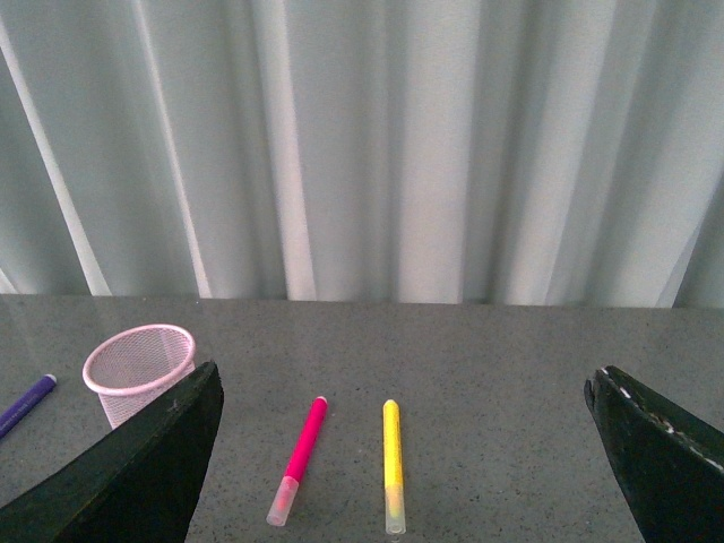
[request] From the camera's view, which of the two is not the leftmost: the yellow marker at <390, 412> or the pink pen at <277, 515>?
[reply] the yellow marker
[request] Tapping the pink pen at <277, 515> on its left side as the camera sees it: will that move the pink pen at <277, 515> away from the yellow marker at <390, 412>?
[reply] no
